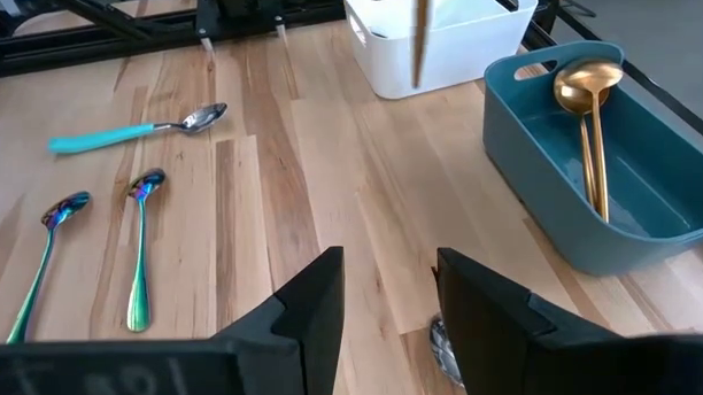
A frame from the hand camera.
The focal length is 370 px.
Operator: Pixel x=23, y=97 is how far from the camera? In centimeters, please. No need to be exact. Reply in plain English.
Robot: The camera sees pixel x=23, y=97 at a depth of 49 cm.
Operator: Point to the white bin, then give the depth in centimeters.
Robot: x=439, y=39, 38 cm
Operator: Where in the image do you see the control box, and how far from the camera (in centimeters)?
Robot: I can't spot any control box.
